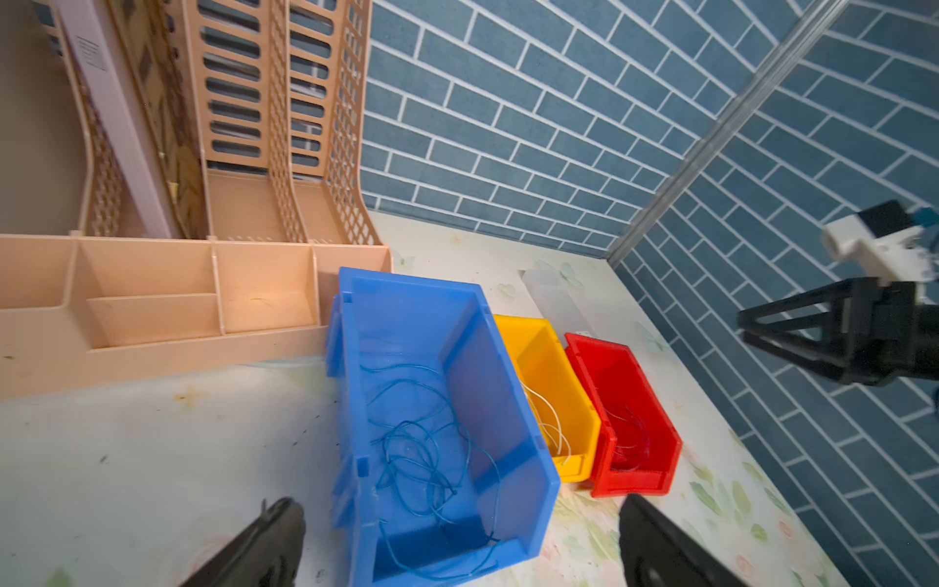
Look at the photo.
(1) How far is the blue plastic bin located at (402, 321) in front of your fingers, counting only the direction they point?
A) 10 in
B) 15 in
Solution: A
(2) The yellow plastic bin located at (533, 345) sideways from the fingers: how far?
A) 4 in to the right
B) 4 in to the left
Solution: A
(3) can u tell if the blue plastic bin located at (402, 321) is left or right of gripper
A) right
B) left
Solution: B
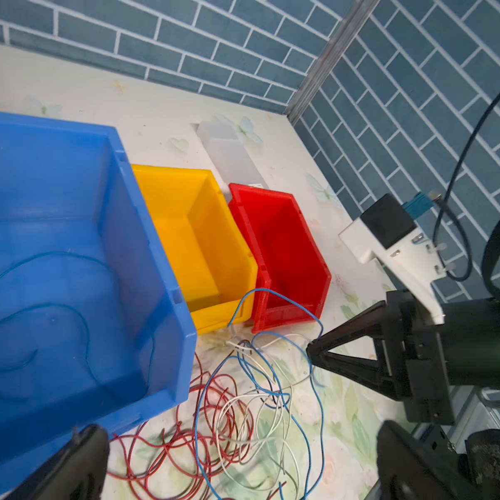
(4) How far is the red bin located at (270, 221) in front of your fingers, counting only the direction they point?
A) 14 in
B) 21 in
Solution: A
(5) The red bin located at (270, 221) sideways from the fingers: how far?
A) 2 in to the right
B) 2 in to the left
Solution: A
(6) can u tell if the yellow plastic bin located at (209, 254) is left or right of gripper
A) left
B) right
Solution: A
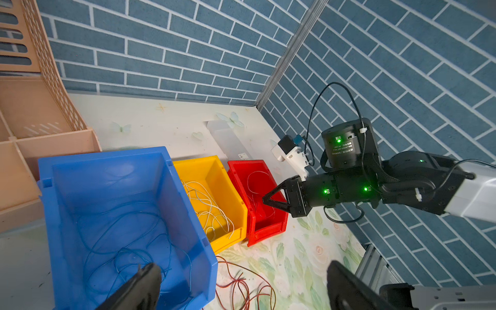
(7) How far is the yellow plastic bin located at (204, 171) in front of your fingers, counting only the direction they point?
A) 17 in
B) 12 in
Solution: B
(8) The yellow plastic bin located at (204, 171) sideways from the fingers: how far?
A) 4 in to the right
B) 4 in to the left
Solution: B
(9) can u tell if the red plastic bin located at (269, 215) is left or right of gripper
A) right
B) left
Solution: A
